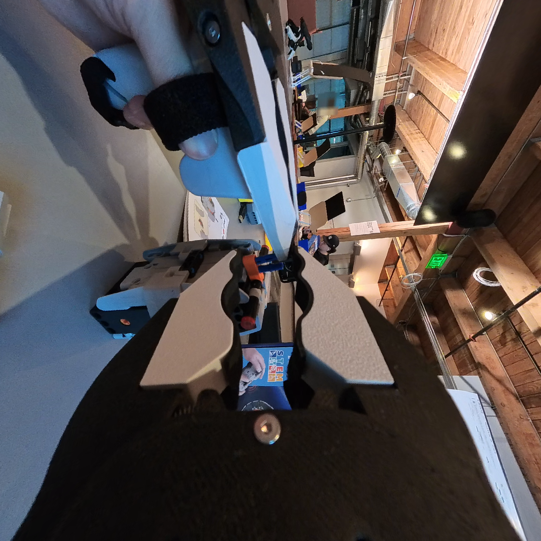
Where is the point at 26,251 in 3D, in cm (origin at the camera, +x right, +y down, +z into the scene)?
(-12.9, -1.0, 12.0)

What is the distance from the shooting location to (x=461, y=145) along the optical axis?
99.28 inches

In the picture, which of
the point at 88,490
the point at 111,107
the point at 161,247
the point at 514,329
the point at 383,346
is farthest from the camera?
the point at 514,329

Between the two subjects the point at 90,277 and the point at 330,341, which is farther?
the point at 90,277

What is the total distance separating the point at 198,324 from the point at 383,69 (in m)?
6.997

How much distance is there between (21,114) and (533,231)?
418.3 centimetres

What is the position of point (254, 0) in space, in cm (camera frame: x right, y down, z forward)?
(-0.7, -10.9, 9.2)

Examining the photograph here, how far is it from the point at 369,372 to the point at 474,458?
0.025m

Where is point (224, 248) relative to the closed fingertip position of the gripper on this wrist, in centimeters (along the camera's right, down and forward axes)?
(-3.2, -0.3, 1.6)

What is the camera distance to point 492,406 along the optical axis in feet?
11.463

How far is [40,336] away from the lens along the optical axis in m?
0.123

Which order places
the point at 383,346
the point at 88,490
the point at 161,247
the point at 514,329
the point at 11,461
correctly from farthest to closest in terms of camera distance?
the point at 514,329
the point at 161,247
the point at 11,461
the point at 383,346
the point at 88,490

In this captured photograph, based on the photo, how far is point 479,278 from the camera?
298.8cm

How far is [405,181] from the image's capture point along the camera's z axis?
14.814 ft

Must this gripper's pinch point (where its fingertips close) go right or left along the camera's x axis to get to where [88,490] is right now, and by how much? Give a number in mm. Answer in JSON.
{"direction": "left", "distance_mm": 32}

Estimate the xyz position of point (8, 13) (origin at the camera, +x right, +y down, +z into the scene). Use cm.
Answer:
(-13.8, -13.5, 11.9)

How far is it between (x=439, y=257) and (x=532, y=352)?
1.646m

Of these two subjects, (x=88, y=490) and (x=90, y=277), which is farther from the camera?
(x=90, y=277)

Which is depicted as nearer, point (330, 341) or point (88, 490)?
point (88, 490)

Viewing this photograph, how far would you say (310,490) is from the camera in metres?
0.042

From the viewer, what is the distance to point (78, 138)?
152 mm

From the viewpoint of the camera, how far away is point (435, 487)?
0.137 feet

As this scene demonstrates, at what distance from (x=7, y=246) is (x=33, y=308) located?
0.033m

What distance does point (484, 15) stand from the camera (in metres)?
3.105

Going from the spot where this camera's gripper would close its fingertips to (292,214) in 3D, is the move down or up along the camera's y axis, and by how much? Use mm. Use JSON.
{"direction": "up", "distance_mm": 18}

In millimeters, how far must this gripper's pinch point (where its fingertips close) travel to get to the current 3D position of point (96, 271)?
120
